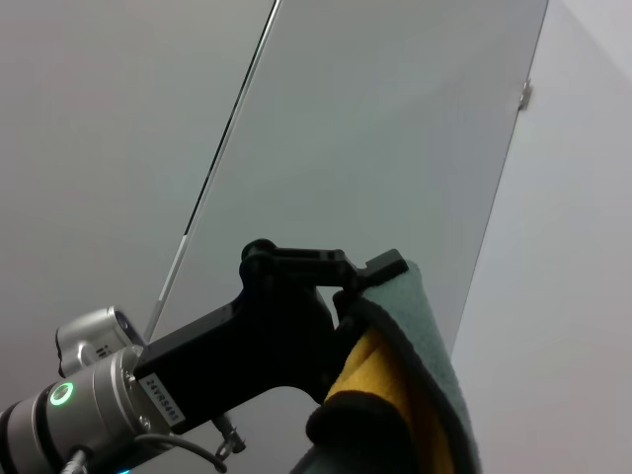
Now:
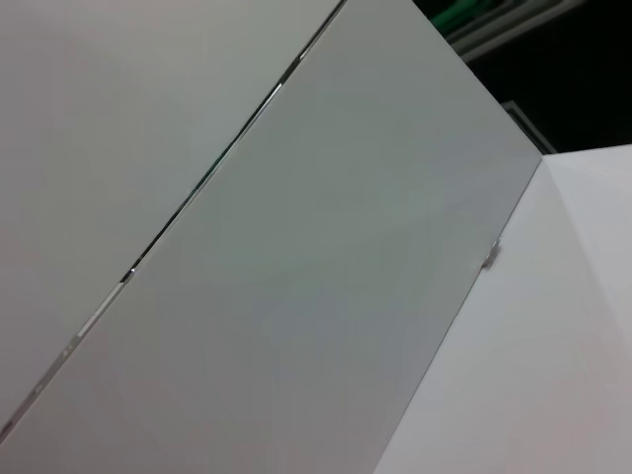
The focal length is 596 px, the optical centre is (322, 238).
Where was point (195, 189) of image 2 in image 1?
[241, 92]
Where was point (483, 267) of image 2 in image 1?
[520, 109]
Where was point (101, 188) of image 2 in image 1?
[159, 109]
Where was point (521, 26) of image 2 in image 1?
out of view
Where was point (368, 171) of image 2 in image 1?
[393, 38]
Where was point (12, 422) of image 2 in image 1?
[148, 331]
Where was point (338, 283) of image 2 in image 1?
[391, 153]
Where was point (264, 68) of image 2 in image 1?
out of view
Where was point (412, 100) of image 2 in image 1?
out of view
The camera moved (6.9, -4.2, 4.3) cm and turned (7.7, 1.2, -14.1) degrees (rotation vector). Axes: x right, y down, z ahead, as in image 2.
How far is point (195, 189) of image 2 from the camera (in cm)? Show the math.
Same point in image 1: (241, 92)
Lens distortion: small
Without the rotation = (241, 92) rotated by (-7.7, -1.2, 14.1) degrees = (258, 157)
Shift in x = 258 − 195 = 63 px
Pixels from centre = 258 − 322 = -64 px
Depth = (focal length × move right − pixels from centre × move ahead) ÷ shift = (596 × 6.9 − (-64) × 4.3) ÷ 63 = (4112.4 − (-275.2)) ÷ 63 = 4387.6 ÷ 63 = 69.6 cm
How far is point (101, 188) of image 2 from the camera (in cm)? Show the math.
Same point in image 1: (159, 109)
Lens distortion: small
Without the rotation = (159, 109) rotated by (-7.7, -1.2, 14.1) degrees = (176, 153)
Shift in x = 176 − 101 = 75 px
Pixels from centre = 176 − 322 = -146 px
Depth = (focal length × move right − pixels from centre × move ahead) ÷ shift = (596 × 6.9 − (-146) × 4.3) ÷ 75 = (4112.4 − (-627.8)) ÷ 75 = 4740.2 ÷ 75 = 63.2 cm
